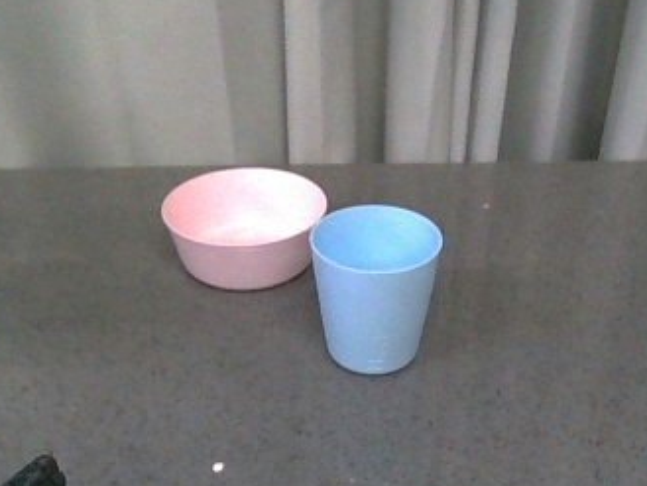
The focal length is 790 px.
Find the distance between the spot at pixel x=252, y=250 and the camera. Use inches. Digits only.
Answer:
21.1
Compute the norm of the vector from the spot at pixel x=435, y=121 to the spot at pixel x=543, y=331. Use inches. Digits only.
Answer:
10.7
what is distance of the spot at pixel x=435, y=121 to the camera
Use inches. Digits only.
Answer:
28.6
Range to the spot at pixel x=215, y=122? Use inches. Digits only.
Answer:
29.0
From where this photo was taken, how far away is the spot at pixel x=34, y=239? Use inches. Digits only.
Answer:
24.9
